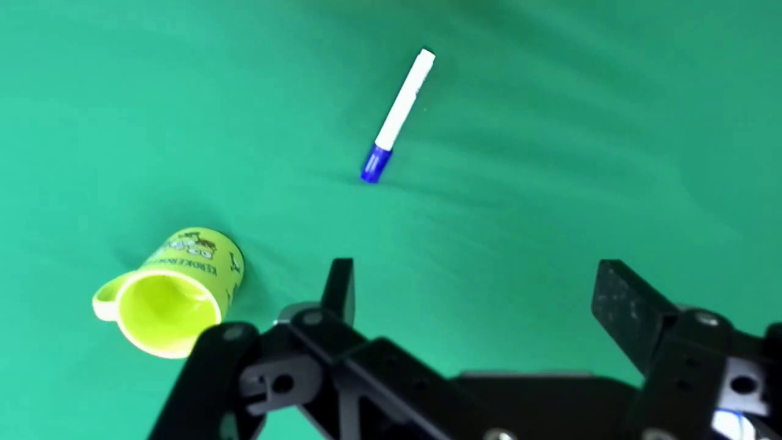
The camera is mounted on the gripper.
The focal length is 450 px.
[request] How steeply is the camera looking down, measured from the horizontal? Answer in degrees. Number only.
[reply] 68
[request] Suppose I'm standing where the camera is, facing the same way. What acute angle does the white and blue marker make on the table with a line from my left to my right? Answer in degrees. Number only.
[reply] 65
